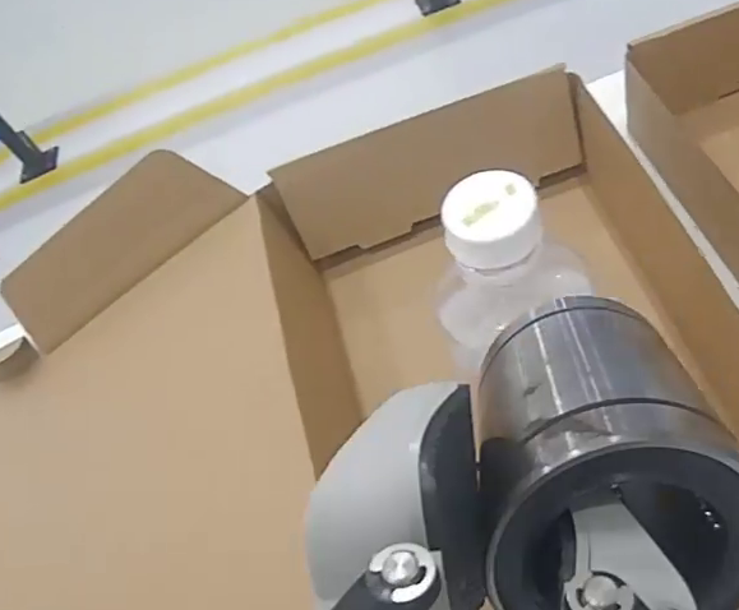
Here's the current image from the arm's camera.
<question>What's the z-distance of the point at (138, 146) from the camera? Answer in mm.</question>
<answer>Roughly 2318 millimeters from the viewpoint.</answer>
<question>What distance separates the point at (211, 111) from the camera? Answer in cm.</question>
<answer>I'd estimate 230.3 centimeters.</answer>
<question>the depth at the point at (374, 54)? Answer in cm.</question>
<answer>It's about 222.4 centimeters away.</answer>
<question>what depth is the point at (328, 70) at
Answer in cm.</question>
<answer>224.1 centimeters, roughly.</answer>
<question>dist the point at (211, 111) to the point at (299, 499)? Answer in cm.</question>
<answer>Around 218.6 centimeters.</answer>
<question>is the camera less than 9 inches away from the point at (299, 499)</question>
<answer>no</answer>
